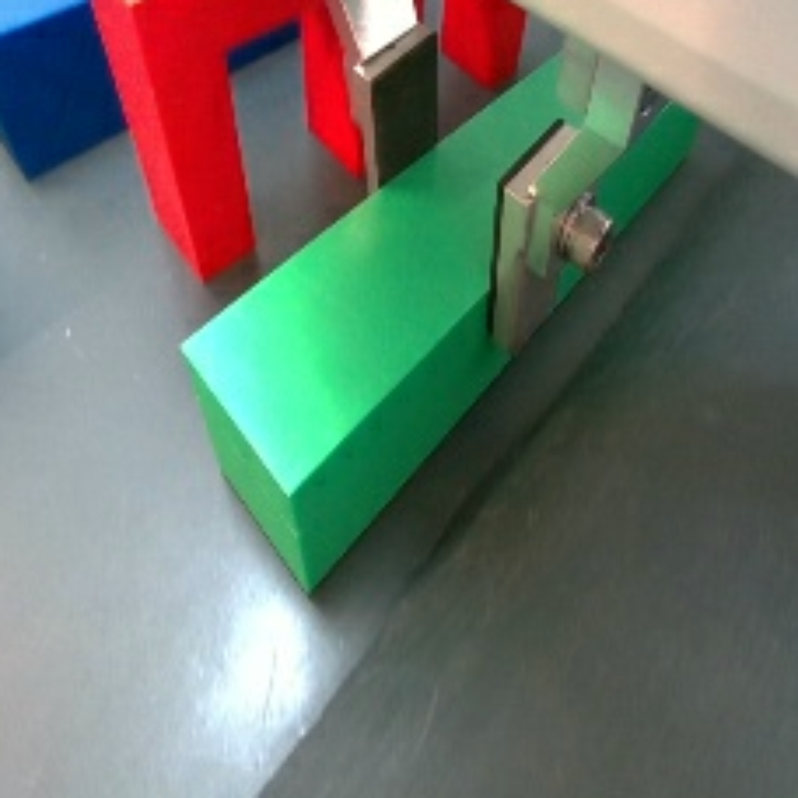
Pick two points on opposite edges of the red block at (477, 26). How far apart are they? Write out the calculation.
Actual size ~ 3.3 cm
Edge pixels: (446, 24), (523, 30)
Apparent size = sqrt((523 - 446)**2 + (30 - 24)**2) = 77 px
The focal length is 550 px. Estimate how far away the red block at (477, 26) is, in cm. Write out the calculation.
Depth = focal length * actual size / apparent size = 550 * 3.3 / 77 = 23.6 cm
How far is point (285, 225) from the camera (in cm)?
18.7
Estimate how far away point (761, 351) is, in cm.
12.0
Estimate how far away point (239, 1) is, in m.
0.135
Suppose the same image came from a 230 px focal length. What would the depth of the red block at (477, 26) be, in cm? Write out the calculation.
Depth = focal length * actual size / apparent size = 230 * 3.3 / 77 = 9.9 cm
